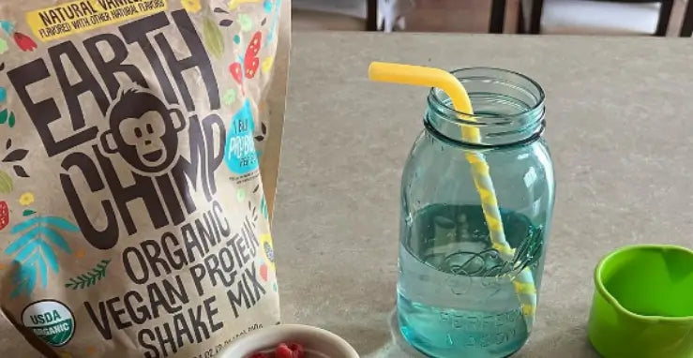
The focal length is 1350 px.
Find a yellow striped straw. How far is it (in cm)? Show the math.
Location: (474, 161)
Edge pixels: (415, 66), (534, 322)
Span in the image = √((534 − 415)² + (322 − 66)²) = 282 px
True span ≈ 18.3 cm
Distance from the camera = focal length × true span ÷ span in the image = 1350 × 18.3 ÷ 282 = 87.6 cm
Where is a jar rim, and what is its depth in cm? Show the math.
Location: (489, 115)
Edge pixels: (429, 101), (545, 94)
Span in the image = √((545 − 429)² + (101 − 94)²) = 116 px
True span ≈ 7.5 cm
Distance from the camera = focal length × true span ÷ span in the image = 1350 × 7.5 ÷ 116 = 87.3 cm
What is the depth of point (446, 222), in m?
0.947
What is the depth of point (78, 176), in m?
0.826
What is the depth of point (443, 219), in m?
0.946
